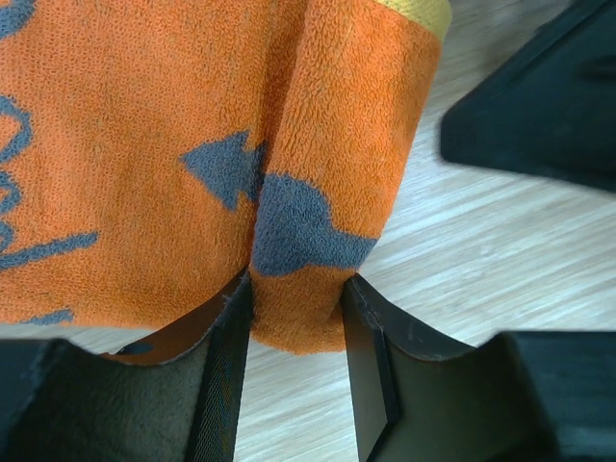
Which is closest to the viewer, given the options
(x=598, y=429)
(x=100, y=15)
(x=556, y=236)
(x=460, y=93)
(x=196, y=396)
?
(x=598, y=429)

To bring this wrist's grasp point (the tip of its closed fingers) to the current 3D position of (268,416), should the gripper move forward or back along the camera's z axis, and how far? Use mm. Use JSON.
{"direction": "forward", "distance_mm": 25}

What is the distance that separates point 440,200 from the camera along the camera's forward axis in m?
0.16

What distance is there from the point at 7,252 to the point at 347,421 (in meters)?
0.16

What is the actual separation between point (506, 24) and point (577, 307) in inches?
5.37

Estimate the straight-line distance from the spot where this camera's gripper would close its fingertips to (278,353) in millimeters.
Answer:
40

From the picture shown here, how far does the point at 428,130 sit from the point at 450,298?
7.6 cm

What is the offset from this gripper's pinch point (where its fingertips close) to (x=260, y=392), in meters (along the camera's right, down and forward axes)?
(-0.019, 0.054, 0.021)

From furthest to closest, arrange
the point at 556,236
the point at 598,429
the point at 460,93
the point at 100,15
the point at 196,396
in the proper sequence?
the point at 556,236
the point at 460,93
the point at 100,15
the point at 196,396
the point at 598,429

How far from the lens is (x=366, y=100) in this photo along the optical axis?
0.12m

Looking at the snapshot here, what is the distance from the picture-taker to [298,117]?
4.68 inches

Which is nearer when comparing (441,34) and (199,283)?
(441,34)

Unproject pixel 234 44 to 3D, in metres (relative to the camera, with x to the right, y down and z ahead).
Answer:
(-0.025, -0.062, 0.124)

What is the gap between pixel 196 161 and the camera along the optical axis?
0.13 metres

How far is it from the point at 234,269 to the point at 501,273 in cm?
12.1

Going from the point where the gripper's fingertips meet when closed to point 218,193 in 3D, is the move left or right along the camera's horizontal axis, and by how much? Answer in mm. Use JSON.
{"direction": "left", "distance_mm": 29}

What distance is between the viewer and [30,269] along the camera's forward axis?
0.14 meters

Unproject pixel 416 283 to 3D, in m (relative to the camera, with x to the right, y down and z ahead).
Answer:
(0.047, 0.022, 0.167)

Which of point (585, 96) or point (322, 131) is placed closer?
point (585, 96)

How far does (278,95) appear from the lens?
0.427 feet

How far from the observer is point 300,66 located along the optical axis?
11.6 centimetres

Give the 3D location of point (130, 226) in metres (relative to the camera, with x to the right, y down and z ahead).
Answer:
(-0.065, -0.002, 0.136)

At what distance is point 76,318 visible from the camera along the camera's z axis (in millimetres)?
142

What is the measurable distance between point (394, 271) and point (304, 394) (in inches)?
2.76

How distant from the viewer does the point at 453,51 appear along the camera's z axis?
142 mm

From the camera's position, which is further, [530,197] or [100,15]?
[530,197]

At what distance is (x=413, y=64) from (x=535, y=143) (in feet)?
0.16
